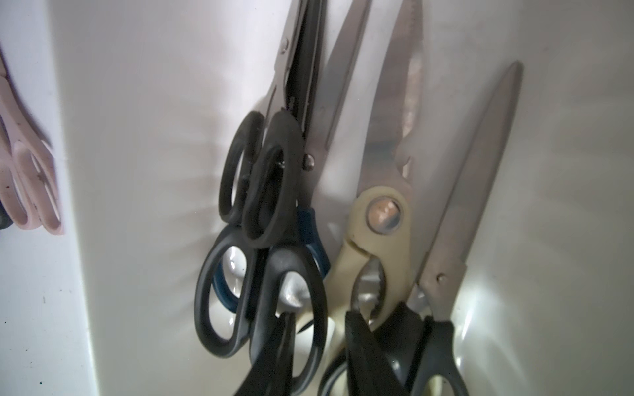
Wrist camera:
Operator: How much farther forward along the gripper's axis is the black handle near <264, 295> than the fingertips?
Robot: Around 11 mm forward.
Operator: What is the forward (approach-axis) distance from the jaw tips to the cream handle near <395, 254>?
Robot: It's 13 mm.
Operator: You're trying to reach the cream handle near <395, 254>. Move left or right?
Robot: I'd say right.
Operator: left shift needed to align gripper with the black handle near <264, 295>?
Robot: Yes
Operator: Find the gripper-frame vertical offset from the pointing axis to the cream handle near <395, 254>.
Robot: It's 25 mm up in the gripper's frame.
